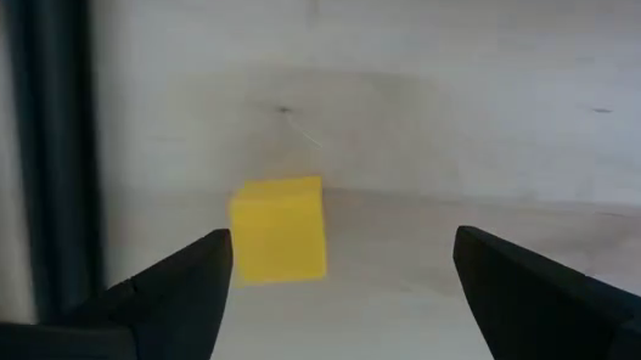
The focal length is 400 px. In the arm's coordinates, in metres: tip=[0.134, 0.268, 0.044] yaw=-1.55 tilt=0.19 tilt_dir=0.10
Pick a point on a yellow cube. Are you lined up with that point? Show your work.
Yellow cube: pixel (280, 242)
Spot straight below the gripper: (333, 202)
Gap right in the image: about -0.020 m
Gap up in the image: about -0.008 m
Image right, in the arm's axes = (cos(yaw), sin(yaw)) = (cos(-1.55), sin(-1.55)) = (0.021, -1.000)
Image up, in the arm's axes = (-sin(yaw), cos(yaw)) = (1.000, 0.021)
Move = gap right * image right + gap up * image up = -0.020 * (0.021, -1.000) + (-0.008) * (1.000, 0.021) = (-0.008, 0.020) m
Goal = tip + move = (0.134, 0.268) + (-0.008, 0.020) = (0.126, 0.288) m
Distance to move = sqrt((-0.008)^2 + 0.020^2) = 0.022 m
Lined up (within 0.02 m)? 0.022 >= 0.02, so no
